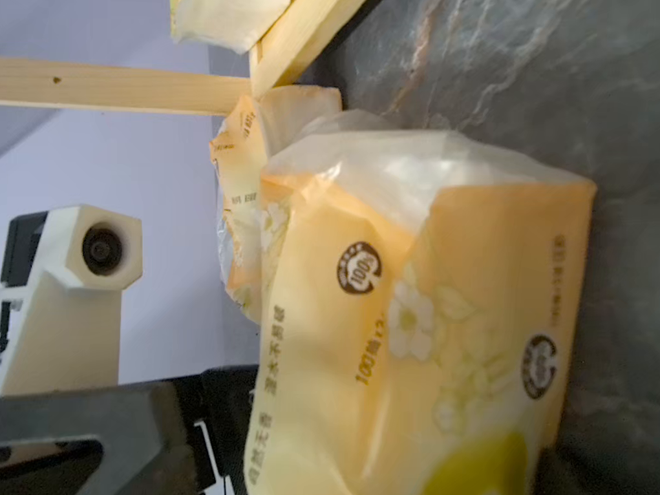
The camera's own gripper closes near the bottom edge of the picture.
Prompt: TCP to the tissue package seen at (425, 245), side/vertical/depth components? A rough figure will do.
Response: Right 11 mm, then up 53 mm, then forward 3 mm.

